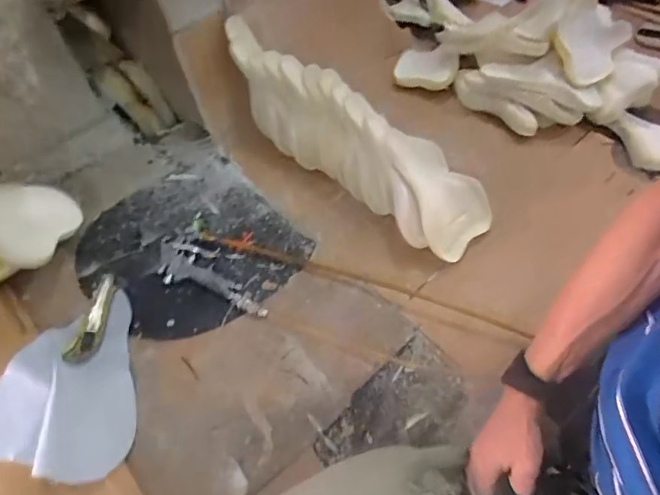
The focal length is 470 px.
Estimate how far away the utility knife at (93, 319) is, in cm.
73.5
